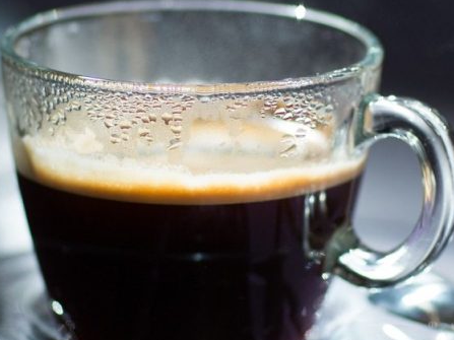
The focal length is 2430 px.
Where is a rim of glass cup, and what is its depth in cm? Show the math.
Location: (196, 3)
Edges: (2, 37), (383, 47)
Span in the image = √((383 − 2)² + (47 − 37)²) = 381 px
Real span ≈ 9.1 cm
Distance from the camera = focal length × real span ÷ span in the image = 2430 × 9.1 ÷ 381 = 58.0 cm
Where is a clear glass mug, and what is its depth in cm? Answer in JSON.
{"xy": [209, 171], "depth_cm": 54.1}
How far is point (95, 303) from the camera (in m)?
0.553
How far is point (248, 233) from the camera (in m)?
0.545
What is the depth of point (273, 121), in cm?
53.9
